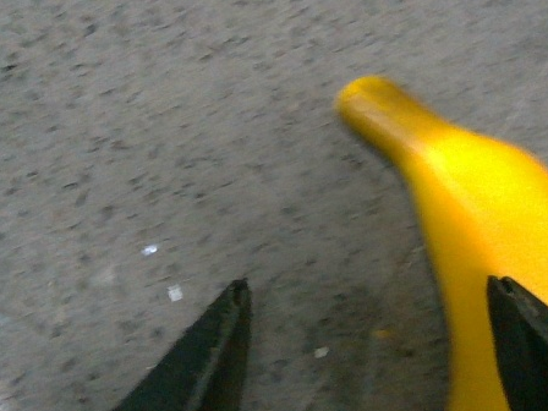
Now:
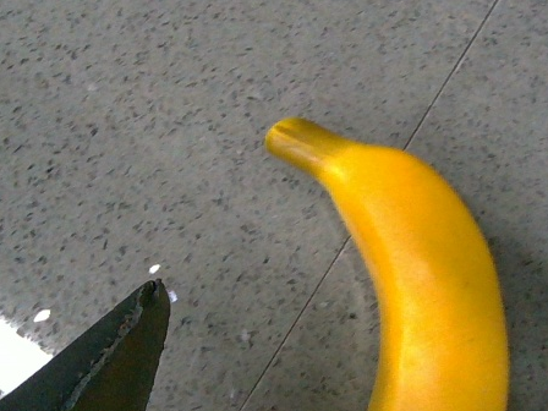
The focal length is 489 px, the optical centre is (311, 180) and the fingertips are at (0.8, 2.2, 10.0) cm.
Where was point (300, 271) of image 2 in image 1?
[353, 283]
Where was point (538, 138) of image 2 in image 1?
out of view
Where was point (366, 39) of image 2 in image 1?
[453, 10]
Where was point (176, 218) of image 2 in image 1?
[195, 180]
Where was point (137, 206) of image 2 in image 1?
[140, 150]
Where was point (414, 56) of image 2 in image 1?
[502, 46]
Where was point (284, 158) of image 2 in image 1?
[353, 128]
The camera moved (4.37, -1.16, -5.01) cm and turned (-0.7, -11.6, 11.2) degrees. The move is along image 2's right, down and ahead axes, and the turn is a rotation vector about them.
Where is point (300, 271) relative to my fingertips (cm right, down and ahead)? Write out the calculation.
In image 1: (353, 283)
Lens distortion: small
Corrected for the turn = (353, 283) rotated by (0.7, 11.6, -11.2) degrees = (475, 261)
Shift in x = 475 - 300 = 175 px
Pixels from centre = 475 - 311 = 164 px
Depth = (focal length * move right - pixels from centre * move ahead) / shift = (489 * 4.37 - 164 * (-5.01)) / 175 = (2136.93 - (-821.64)) / 175 = 2958.57 / 175 = 16.9 cm
Right of the camera = (x - centre x) * depth / focal length = (300 - 311) * 16.9 / 489 = -0.4 cm
Down from the camera = (y - centre y) * depth / focal length = (271 - 180) * 16.9 / 489 = 3.1 cm
Offset = (right, down, depth) - fingertips = (-0.4, 3.1, 16.9) - (0.8, 2.2, 10.0) = (-1.2, 0.9, 6.9) cm
Would the fingertips close on that exact spot? no
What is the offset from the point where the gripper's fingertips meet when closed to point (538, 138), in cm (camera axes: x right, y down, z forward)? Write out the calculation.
In image 1: out of view, so can't triangulate
Estimated depth: about 19.3 cm
Right of the camera = (x - centre x) * depth / focal length = (538 - 311) * 19.3 / 489 = 9.0 cm
Down from the camera = (y - centre y) * depth / focal length = (138 - 180) * 19.3 / 489 = -1.7 cm
Offset = (right, down, depth) - fingertips = (9.0, -1.7, 19.3) - (0.8, 2.2, 10.0) = (8.2, -3.9, 9.3) cm
Would the fingertips close on that exact spot? no
